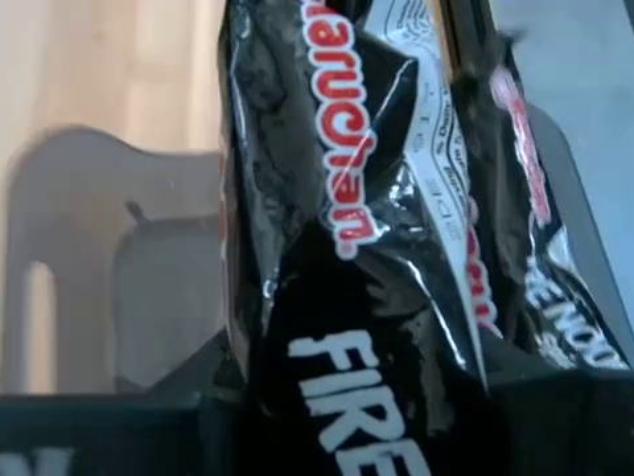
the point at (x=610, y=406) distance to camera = 40 mm
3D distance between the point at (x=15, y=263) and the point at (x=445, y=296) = 206 mm
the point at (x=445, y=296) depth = 68 mm
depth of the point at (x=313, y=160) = 68 mm
